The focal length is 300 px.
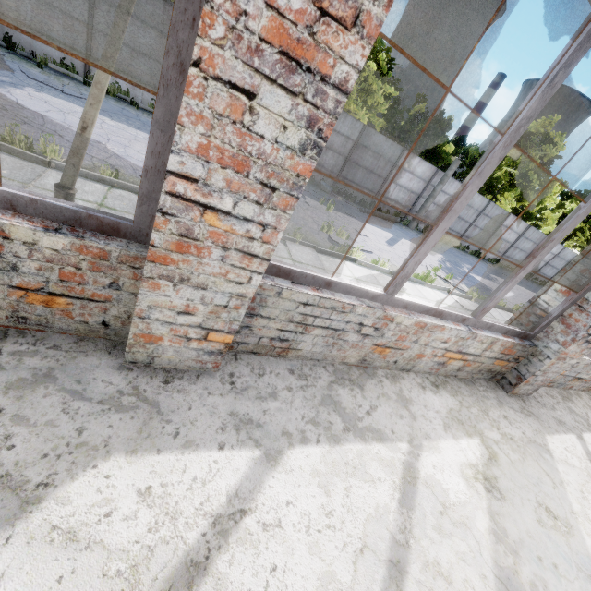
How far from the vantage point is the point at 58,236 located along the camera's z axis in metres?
1.48

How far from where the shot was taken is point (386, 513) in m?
1.85

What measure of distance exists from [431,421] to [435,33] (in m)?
102

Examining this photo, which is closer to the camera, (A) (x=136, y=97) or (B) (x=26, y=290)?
(B) (x=26, y=290)

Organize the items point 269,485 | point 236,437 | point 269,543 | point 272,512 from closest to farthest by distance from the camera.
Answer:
point 269,543, point 272,512, point 269,485, point 236,437

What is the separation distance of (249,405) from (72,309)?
4.07 ft

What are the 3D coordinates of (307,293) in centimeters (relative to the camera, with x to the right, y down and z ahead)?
(9, -2, 215)

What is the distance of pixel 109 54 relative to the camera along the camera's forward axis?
237 centimetres

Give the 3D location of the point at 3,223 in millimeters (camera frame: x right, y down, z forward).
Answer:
(-1362, -338, 1377)

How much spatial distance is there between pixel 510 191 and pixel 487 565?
31089 mm

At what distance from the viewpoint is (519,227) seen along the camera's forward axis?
23734 mm

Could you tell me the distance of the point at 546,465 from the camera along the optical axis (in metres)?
3.04

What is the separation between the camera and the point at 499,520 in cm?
221

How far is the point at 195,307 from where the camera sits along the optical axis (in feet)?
5.64

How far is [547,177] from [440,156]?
58.1 feet

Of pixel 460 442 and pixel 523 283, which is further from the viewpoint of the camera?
pixel 523 283

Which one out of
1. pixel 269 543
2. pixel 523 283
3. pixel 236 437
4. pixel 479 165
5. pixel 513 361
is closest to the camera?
pixel 269 543

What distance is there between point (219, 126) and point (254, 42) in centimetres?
31

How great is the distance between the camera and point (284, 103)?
1.20m

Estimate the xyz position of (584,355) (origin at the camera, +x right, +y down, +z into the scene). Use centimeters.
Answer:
(367, 76, 375)

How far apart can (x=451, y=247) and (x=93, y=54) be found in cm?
2219

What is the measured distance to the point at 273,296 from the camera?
2084 mm
